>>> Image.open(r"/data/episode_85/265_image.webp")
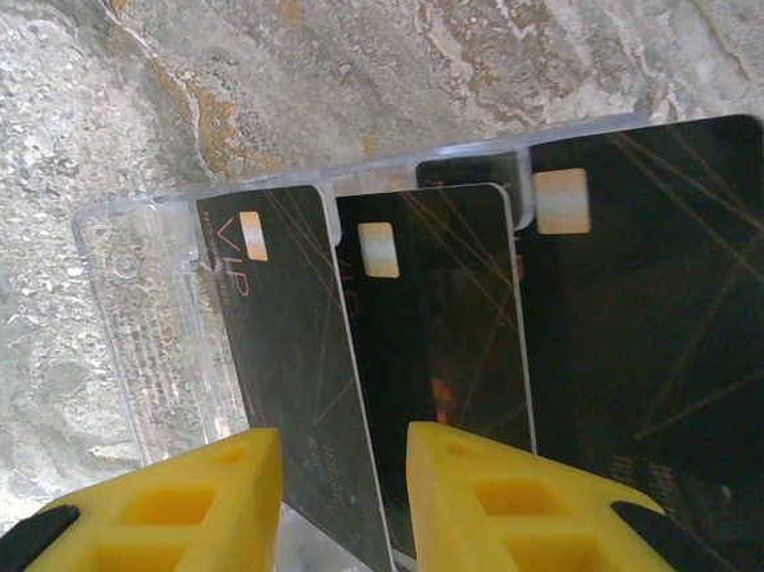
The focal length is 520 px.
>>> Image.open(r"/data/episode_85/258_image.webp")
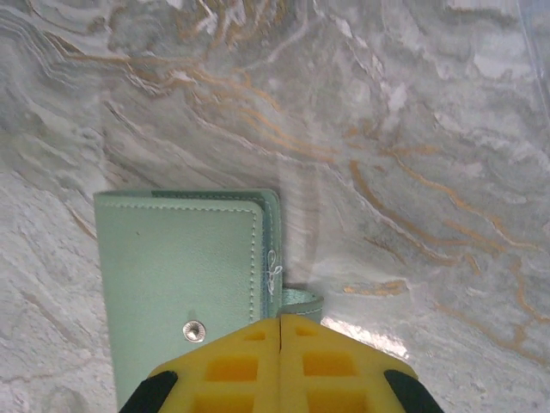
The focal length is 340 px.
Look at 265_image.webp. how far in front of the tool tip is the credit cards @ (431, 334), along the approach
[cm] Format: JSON {"result_cm": 1.3}
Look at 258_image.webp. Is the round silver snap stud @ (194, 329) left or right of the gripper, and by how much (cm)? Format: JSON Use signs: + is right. {"right_cm": -3.3}
